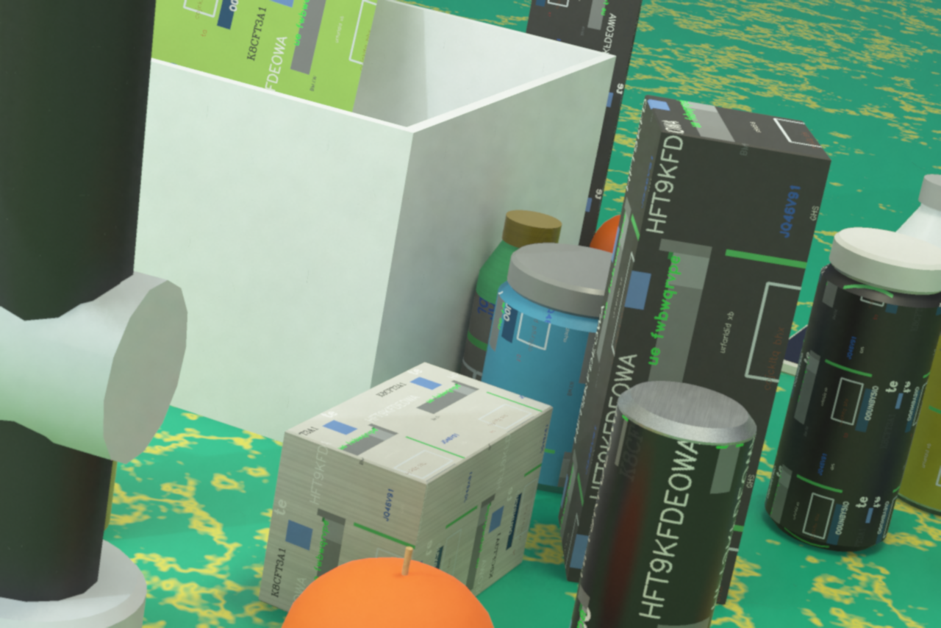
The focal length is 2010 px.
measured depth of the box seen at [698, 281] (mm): 858
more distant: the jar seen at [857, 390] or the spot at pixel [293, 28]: spot at pixel [293, 28]
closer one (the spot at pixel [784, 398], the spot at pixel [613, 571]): spot at pixel [613, 571]
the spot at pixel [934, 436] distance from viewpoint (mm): 1043
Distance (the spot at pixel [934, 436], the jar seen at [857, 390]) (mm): 108
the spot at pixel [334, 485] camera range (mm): 804
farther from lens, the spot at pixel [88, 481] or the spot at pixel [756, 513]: spot at pixel [756, 513]
